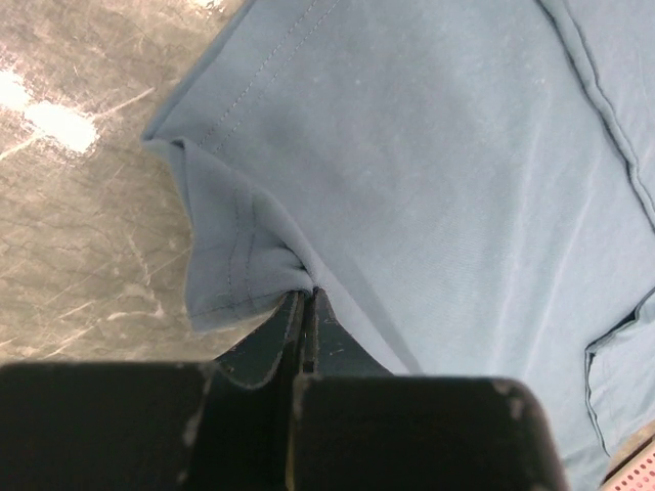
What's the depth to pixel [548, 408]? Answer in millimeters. Approximately 380 millimeters.
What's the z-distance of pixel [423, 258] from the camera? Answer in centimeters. Approximately 23.7 centimeters.
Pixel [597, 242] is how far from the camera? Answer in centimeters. Approximately 29.8 centimeters.
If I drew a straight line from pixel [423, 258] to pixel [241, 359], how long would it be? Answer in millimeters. Approximately 175 millimeters.
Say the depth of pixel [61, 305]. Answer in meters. Approximately 0.175 meters.
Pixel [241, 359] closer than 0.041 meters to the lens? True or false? False.
